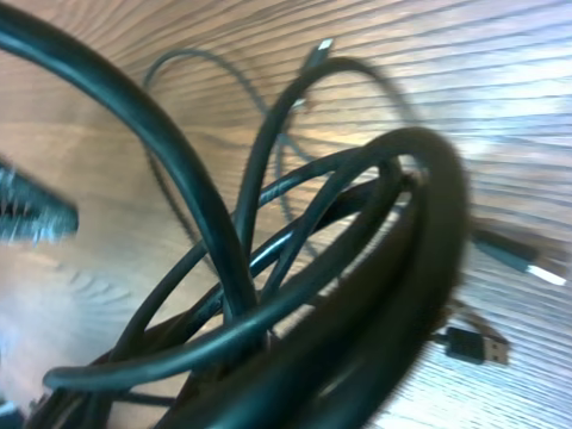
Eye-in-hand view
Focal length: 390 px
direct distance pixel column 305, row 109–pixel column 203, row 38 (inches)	4
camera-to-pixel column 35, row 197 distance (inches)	6
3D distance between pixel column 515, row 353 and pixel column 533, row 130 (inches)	4
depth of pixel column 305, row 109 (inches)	10
